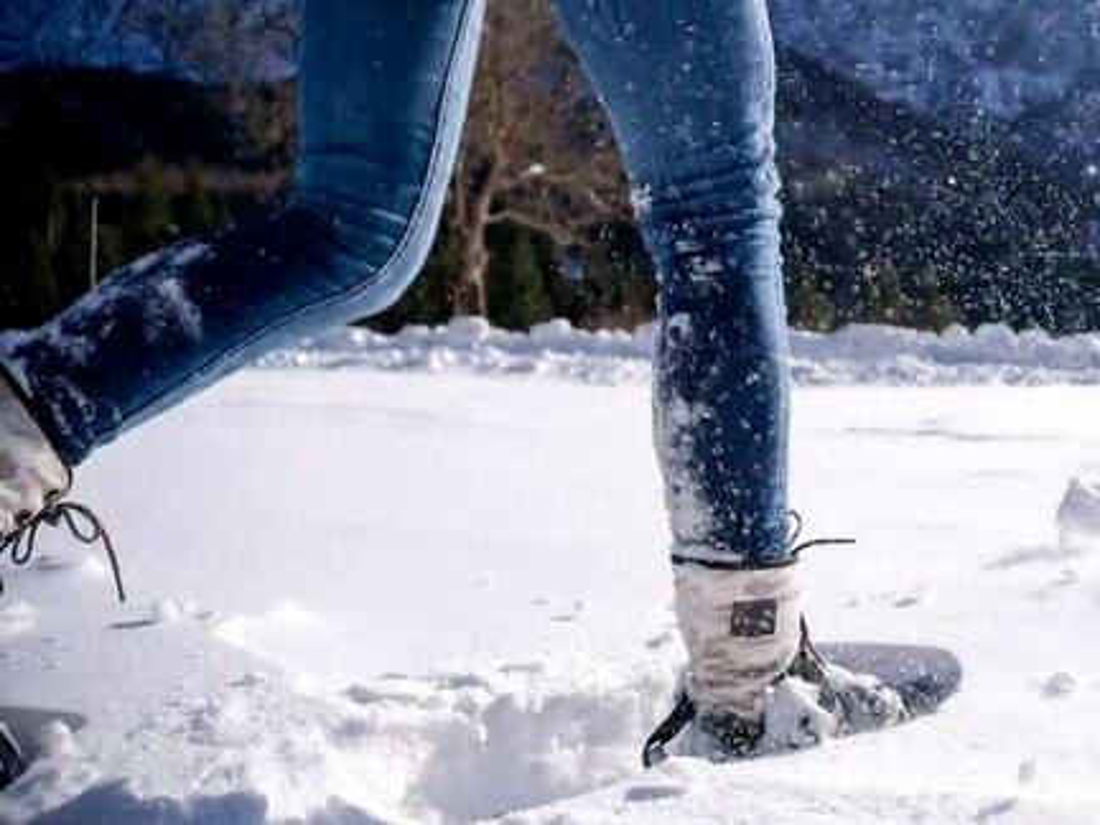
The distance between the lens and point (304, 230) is 1.6 m.
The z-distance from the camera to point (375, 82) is 1.7 m.
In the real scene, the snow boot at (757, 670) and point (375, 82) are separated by 0.6 m, point to point.
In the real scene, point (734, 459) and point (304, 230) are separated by 0.4 m, point to point.
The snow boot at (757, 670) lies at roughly 1.6 m from the camera.
